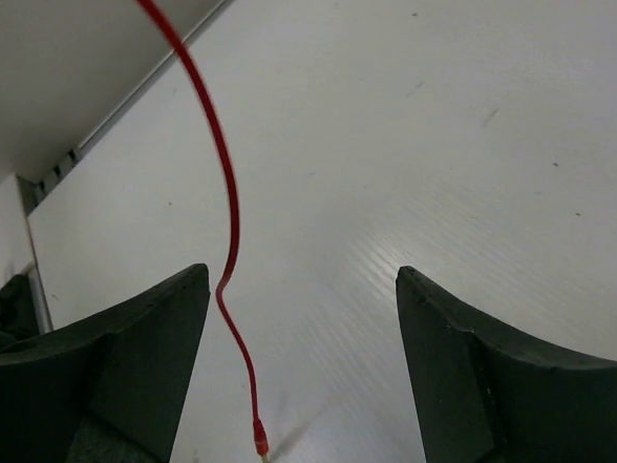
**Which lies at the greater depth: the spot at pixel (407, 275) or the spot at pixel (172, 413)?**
The spot at pixel (407, 275)

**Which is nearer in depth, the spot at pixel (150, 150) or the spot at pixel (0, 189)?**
The spot at pixel (150, 150)

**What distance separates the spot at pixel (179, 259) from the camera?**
35.1 cm

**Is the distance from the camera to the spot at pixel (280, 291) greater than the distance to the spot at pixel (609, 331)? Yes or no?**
Yes

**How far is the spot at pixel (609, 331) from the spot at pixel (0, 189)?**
67.4 cm

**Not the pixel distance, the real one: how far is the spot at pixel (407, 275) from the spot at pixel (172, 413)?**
8.2 cm

